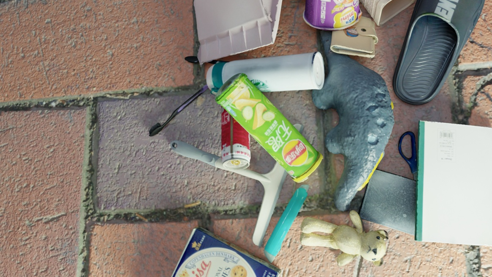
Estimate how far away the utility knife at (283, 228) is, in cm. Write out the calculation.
Opposite edges: (304, 184), (267, 258)
Real size across the view ≈ 15.7 cm
Size in the image = √((304 − 267)² + (258 − 184)²) = 83 px
Focal length ≈ 390 px
Depth = focal length × real size ÷ size in the image = 390 × 15.7 ÷ 83 = 73.8 cm
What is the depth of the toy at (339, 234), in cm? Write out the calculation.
Opposite edges: (300, 239), (388, 237)
Real size across the view ≈ 15.6 cm
Size in the image = √((388 − 300)² + (239 − 237)²) = 88 px
Depth = focal length × real size ÷ size in the image = 390 × 15.6 ÷ 88 = 69.1 cm
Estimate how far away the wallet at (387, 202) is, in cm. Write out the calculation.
Opposite edges: (362, 198), (415, 214)
Real size across the view ≈ 10.0 cm
Size in the image = √((415 − 362)² + (214 − 198)²) = 55 px
Depth = focal length × real size ÷ size in the image = 390 × 10.0 ÷ 55 = 70.9 cm
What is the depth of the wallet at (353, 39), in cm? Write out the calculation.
Opposite edges: (331, 37), (377, 37)
Real size across the view ≈ 8.7 cm
Size in the image = 377 − 331 = 46 px
Depth = focal length × real size ÷ size in the image = 390 × 8.7 ÷ 46 = 73.8 cm
